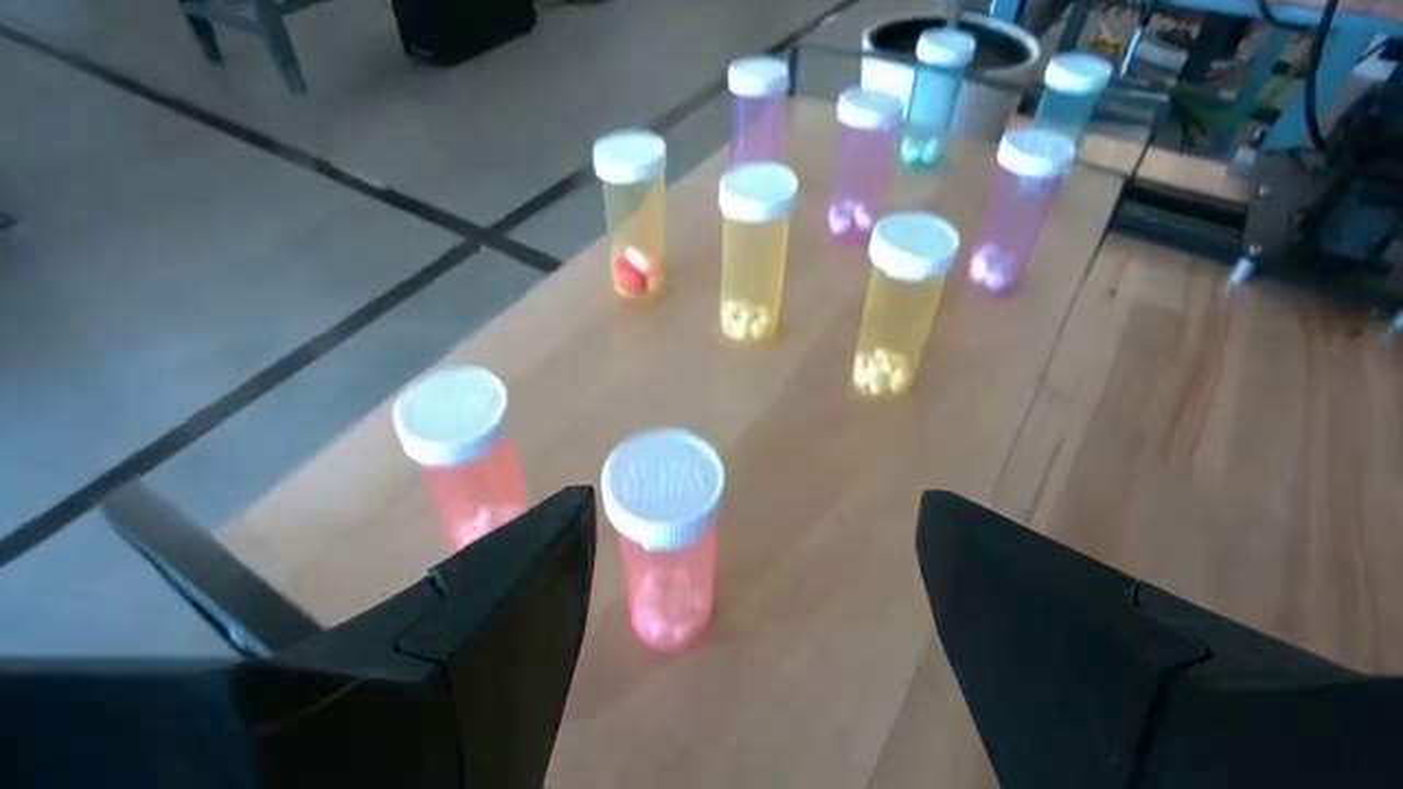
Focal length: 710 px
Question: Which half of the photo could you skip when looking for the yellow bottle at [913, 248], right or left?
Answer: left

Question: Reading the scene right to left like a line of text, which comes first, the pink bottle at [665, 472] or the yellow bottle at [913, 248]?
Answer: the yellow bottle

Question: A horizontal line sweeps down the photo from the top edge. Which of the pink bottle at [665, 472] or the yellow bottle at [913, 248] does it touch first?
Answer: the yellow bottle

